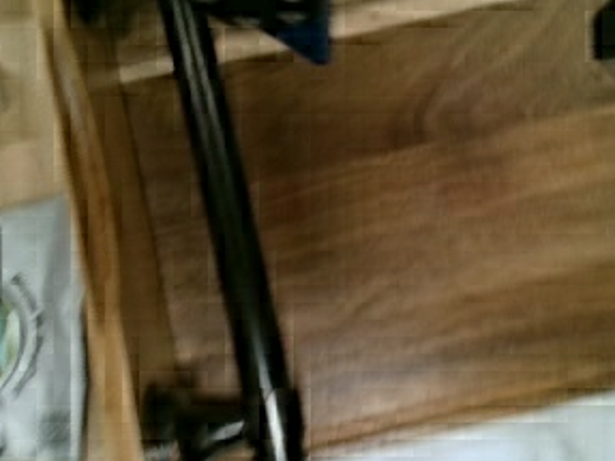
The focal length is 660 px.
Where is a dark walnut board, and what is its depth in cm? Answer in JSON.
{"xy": [506, 187], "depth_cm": 36.8}
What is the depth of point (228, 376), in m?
0.345
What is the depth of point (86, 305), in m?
0.257
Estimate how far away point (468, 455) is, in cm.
35.1
